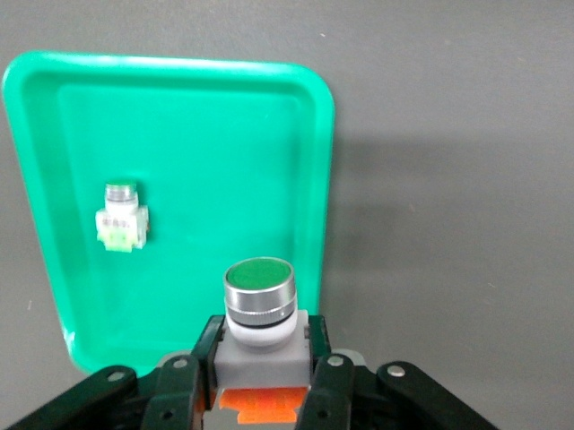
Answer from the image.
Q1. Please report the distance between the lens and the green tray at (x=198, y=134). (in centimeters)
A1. 31.2cm.

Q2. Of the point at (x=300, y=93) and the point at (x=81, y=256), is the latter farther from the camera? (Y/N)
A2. Y.

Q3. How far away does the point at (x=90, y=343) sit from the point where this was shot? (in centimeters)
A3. 38.3cm.

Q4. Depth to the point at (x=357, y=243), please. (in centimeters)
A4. 35.3cm.

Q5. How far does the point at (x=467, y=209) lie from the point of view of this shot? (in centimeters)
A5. 33.7cm.

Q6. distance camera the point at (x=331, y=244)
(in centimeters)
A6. 35.3cm.

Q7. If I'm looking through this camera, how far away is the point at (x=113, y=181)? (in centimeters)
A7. 31.8cm.

